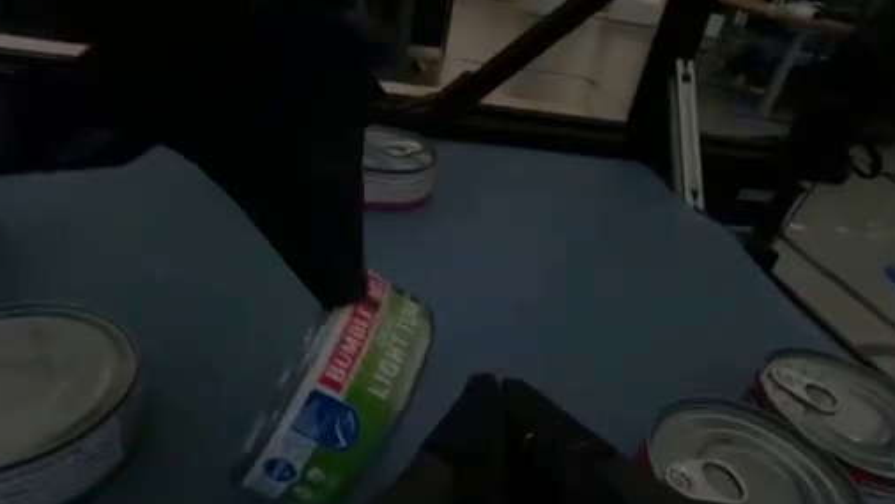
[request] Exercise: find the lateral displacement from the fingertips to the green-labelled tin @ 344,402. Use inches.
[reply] Just about 1.7 in to the left.
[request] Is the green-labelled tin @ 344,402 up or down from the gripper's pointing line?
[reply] It's down in the gripper's frame.
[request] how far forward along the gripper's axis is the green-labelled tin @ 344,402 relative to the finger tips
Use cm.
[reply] 5.0 cm more.
